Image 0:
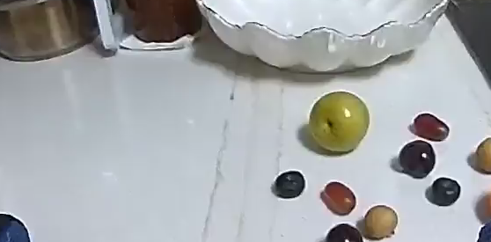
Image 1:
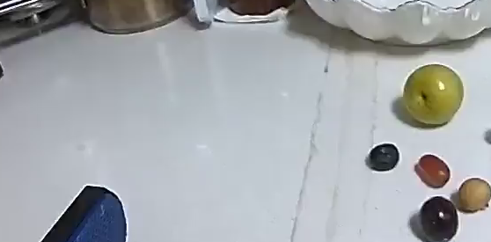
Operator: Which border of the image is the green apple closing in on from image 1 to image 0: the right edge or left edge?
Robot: left edge
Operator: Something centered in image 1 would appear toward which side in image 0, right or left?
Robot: left
